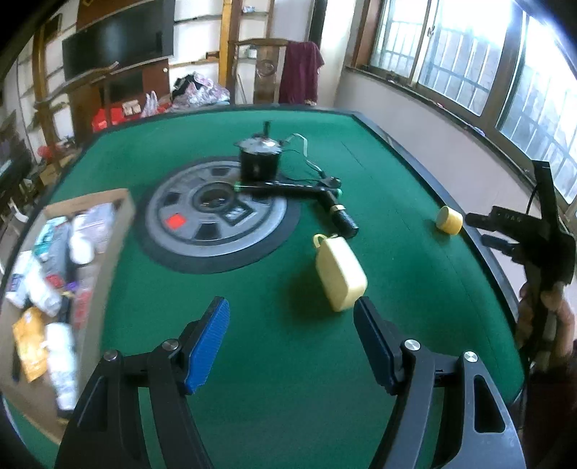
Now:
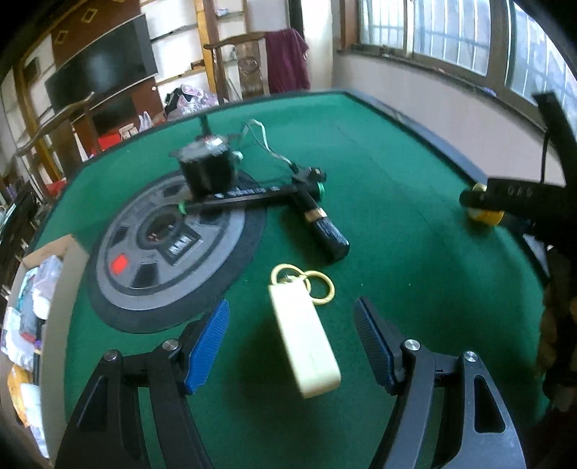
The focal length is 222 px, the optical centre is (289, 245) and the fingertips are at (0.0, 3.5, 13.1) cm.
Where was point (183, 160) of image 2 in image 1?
[247, 151]
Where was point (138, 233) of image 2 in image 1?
[192, 200]
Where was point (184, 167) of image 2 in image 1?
[243, 156]
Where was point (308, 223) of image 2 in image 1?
[332, 212]
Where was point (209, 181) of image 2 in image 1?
[258, 171]
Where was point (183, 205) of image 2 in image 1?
[239, 185]
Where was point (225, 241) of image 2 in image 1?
[273, 216]
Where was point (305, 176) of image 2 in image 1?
[328, 182]
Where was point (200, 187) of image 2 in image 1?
[251, 175]
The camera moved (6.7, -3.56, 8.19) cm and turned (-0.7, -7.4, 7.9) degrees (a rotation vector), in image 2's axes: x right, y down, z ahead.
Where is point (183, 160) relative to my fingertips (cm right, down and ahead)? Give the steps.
In image 1: (247, 151)
Lens distortion: too large to triangulate
Estimated depth ≈ 18.7 cm
Right of the camera ≈ -10.3 cm
Down from the camera ≈ -8.2 cm
From the fingertips = (right, down, depth) − fingertips = (-10.3, -8.2, 18.7) − (0.0, 3.5, 13.1) = (-10.3, -11.7, 5.6) cm
Between the fingers? no
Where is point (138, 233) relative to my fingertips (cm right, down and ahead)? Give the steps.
In image 1: (192, 200)
Lens distortion: too large to triangulate
Estimated depth ≈ 20.6 cm
Right of the camera ≈ -16.9 cm
Down from the camera ≈ -1.2 cm
From the fingertips = (right, down, depth) − fingertips = (-16.9, -1.2, 20.6) − (0.0, 3.5, 13.1) = (-16.9, -4.7, 7.5) cm
Between the fingers? no
